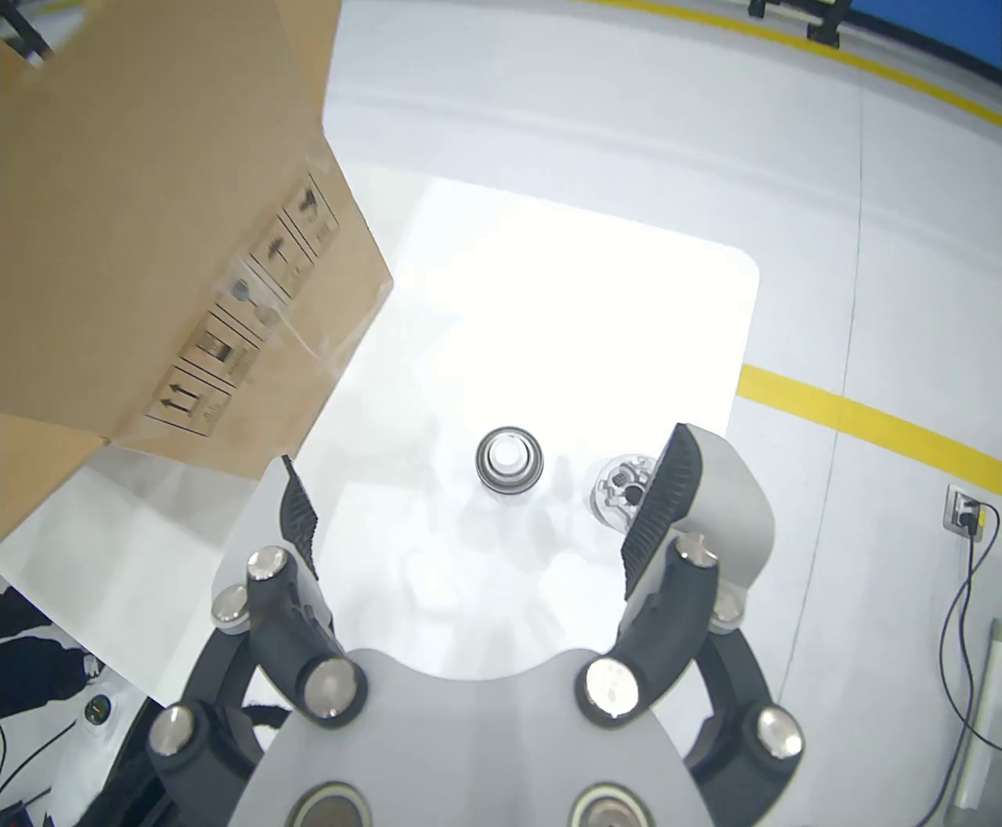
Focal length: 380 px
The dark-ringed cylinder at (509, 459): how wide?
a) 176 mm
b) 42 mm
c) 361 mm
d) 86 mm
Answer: b
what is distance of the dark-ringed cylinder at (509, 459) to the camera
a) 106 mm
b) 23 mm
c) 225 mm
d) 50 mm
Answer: c
